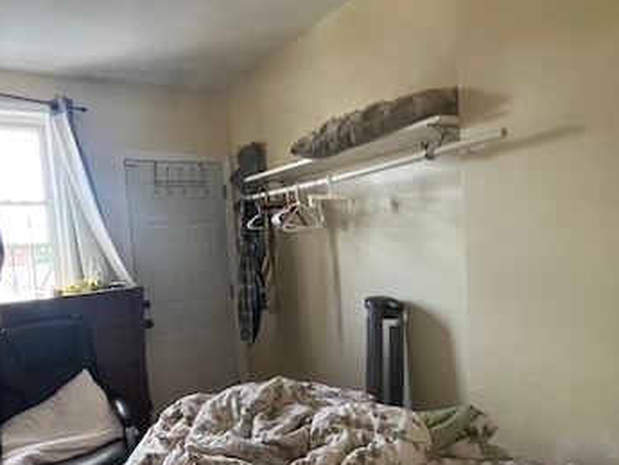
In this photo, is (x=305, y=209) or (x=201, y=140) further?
(x=201, y=140)

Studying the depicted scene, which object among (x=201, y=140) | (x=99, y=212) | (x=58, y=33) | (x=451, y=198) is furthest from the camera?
(x=201, y=140)

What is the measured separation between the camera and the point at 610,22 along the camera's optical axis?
1.60 metres

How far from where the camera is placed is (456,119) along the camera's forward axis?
199 centimetres

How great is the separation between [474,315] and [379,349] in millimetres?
555

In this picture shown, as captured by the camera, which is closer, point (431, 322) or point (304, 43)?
point (431, 322)

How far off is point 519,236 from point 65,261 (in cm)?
282

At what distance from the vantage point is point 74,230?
3124 millimetres

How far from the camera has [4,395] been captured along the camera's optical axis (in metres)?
2.27

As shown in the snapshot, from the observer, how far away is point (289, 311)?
3265 mm

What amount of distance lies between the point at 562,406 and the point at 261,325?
223cm

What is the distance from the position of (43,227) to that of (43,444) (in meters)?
1.58

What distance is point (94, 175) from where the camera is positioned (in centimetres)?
325

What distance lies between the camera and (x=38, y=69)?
3064mm

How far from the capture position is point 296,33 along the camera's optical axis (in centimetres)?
305

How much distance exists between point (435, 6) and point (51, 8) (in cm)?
189

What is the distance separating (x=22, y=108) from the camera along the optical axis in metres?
3.02

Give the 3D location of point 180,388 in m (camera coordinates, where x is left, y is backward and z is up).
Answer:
(1.03, -3.43, -1.24)

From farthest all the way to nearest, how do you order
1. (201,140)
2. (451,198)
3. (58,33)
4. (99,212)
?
(201,140), (99,212), (58,33), (451,198)

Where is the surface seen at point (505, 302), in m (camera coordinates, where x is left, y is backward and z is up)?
(-0.75, -1.88, -0.29)

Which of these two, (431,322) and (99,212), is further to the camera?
(99,212)

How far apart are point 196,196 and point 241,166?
480 mm

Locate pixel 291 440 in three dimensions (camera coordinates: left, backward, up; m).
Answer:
(0.06, -1.44, -0.69)
